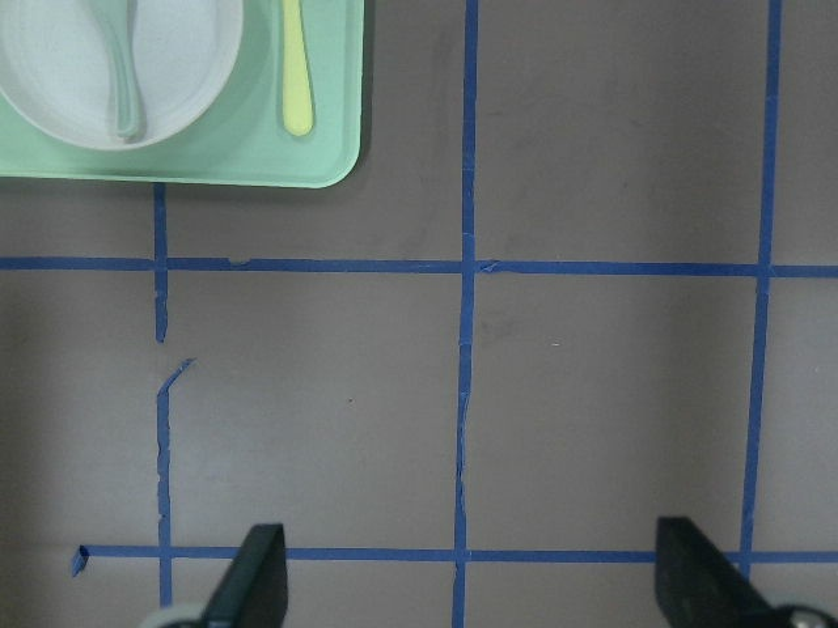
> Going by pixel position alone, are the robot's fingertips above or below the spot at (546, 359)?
below
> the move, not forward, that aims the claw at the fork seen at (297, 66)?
11.1 cm to the left, 21.9 cm up
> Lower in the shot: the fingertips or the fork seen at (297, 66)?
the fingertips
